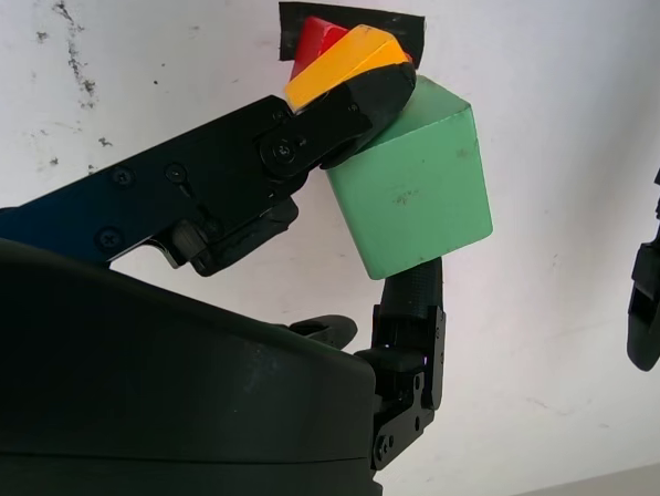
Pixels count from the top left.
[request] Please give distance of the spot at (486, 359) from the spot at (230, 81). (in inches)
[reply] 14.0in
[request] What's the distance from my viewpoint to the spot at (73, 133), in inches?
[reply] 9.6in
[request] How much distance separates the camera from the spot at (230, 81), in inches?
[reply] 9.7in
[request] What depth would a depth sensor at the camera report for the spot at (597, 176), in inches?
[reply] 13.4in
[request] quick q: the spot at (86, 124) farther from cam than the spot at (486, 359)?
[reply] no
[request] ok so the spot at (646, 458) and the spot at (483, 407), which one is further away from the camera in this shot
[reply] the spot at (646, 458)
